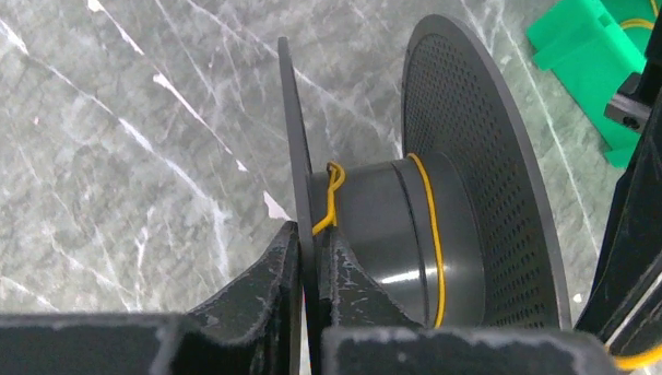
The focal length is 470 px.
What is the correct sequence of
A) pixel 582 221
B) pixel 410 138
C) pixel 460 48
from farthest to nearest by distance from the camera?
1. pixel 582 221
2. pixel 410 138
3. pixel 460 48

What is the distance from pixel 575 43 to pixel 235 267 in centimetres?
27.2

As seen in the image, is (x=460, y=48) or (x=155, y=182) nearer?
(x=460, y=48)

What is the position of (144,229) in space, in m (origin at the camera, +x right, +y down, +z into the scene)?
(-0.127, 0.028, 0.325)

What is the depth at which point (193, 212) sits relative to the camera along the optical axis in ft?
1.074

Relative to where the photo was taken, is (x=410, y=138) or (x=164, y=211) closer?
(x=410, y=138)

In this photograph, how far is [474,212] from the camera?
0.553 feet

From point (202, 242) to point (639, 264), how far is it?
0.268 meters

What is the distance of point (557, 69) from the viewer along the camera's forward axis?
34.3 cm

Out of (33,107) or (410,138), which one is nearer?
(410,138)

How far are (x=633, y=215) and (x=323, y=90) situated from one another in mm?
251

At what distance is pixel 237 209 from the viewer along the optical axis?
32.9 centimetres

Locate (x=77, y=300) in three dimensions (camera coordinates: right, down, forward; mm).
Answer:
(-170, 76, 318)

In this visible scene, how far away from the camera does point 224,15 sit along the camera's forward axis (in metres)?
0.339

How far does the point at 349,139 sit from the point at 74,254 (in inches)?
8.00

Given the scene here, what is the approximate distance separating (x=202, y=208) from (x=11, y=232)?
0.128 meters

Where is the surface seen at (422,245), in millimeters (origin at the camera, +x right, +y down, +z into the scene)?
(33, 21, 172)

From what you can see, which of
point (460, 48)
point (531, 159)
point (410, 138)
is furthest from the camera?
point (410, 138)

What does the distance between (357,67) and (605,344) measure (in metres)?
0.258

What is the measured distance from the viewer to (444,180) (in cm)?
17.8

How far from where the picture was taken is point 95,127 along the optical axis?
0.327 meters

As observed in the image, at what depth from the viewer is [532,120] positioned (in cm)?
34.8

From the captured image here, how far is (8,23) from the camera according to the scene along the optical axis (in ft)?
1.077
